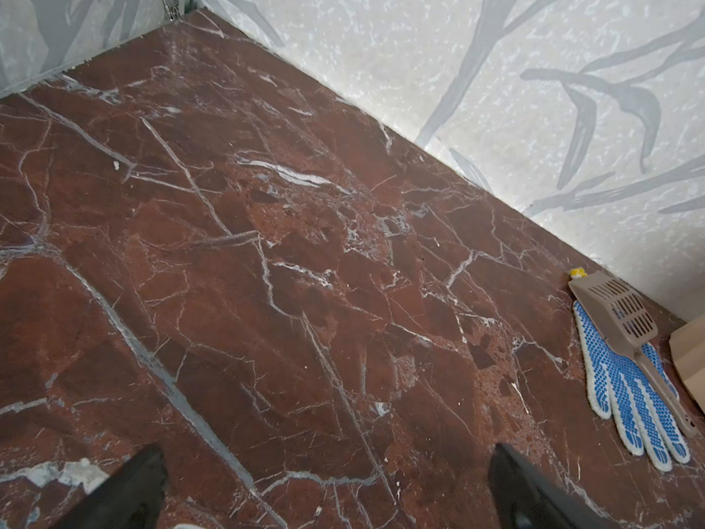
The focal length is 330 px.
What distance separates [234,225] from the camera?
0.924 feet

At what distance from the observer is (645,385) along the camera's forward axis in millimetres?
417

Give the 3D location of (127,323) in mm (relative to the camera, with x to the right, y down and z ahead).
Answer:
(-148, 36, 205)

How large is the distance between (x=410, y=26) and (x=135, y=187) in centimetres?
38.0

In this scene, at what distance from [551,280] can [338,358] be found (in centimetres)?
34.0

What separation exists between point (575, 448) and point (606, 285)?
0.24m

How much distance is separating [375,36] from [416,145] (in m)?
0.14

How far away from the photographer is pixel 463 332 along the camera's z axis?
337 mm

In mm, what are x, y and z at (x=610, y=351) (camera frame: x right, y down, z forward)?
(308, 98, 423)

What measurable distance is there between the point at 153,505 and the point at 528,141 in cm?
55.3

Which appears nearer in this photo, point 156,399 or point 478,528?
point 156,399

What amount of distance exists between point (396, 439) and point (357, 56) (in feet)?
1.49

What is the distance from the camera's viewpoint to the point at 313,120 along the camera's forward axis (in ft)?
1.36

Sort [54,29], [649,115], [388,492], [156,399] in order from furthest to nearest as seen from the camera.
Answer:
[649,115], [54,29], [388,492], [156,399]

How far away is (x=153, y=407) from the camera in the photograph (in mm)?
189

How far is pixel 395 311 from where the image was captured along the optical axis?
1.027ft

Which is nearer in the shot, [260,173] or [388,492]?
[388,492]

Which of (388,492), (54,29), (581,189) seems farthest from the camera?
(581,189)

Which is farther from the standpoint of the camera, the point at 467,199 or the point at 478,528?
the point at 467,199

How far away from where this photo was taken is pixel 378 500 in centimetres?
22.0

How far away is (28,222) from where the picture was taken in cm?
20.9

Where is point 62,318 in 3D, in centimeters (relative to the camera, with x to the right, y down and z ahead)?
(-17.9, 3.1, 19.0)

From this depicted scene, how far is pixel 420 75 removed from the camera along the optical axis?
470mm
